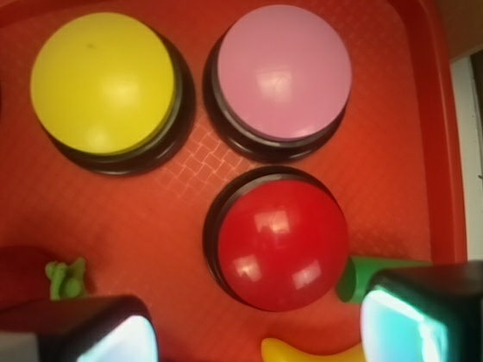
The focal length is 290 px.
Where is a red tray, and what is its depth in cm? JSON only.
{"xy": [390, 163], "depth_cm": 18.6}
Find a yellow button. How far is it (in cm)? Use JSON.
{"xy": [102, 77], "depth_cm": 12.4}
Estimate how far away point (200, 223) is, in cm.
16.8
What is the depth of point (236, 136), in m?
0.15
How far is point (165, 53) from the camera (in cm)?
13.1
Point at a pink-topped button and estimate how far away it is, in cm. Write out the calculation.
Location: (277, 79)
Edges: (213, 51), (341, 115)
Size in the image = √((341 − 213)² + (115 − 51)²) = 143 px
Real size ≈ 7.1 cm
Depth = focal length × real size / size in the image = 290 × 7.1 / 143 = 14.4 cm
